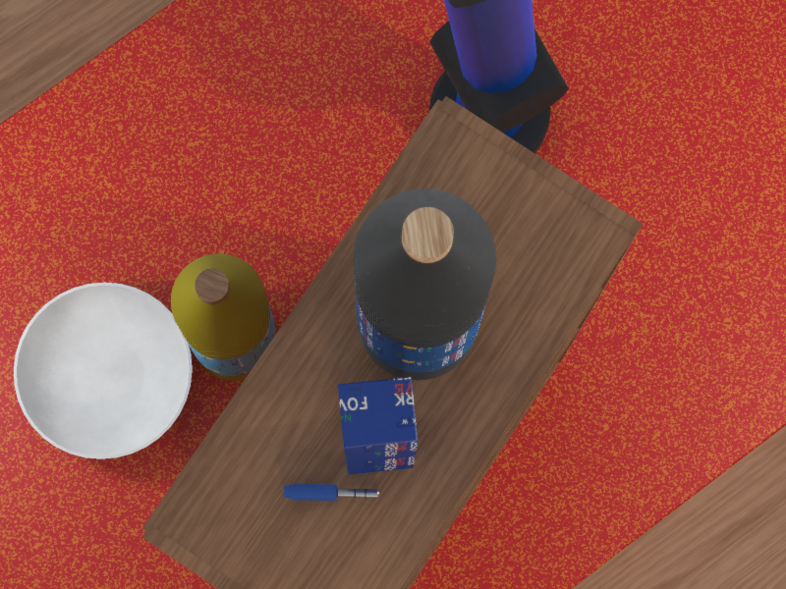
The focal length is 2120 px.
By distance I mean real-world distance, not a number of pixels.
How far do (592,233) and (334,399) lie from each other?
0.224 metres

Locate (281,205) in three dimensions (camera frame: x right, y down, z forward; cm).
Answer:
(-11.6, -9.3, 221.1)

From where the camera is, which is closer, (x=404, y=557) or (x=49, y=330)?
(x=404, y=557)

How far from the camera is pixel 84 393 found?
7.123ft

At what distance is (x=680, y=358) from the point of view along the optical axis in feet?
7.171

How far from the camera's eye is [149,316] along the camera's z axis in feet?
7.104

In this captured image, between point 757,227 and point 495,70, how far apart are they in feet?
1.455

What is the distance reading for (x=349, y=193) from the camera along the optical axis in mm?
2214

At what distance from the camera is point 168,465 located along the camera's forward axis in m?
2.163

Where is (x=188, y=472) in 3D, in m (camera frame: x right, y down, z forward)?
(-0.146, 0.127, 1.510)

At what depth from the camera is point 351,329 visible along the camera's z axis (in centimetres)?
152.9

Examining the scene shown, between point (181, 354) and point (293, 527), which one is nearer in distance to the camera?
point (293, 527)

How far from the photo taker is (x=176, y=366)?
2.159 meters

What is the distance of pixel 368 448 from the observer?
134.5 centimetres

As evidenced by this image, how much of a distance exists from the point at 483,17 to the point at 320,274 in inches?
11.92

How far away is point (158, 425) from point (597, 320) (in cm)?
46.4

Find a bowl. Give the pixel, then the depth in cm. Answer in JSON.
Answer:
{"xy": [102, 370], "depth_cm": 217.5}

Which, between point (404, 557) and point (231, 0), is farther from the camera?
point (231, 0)
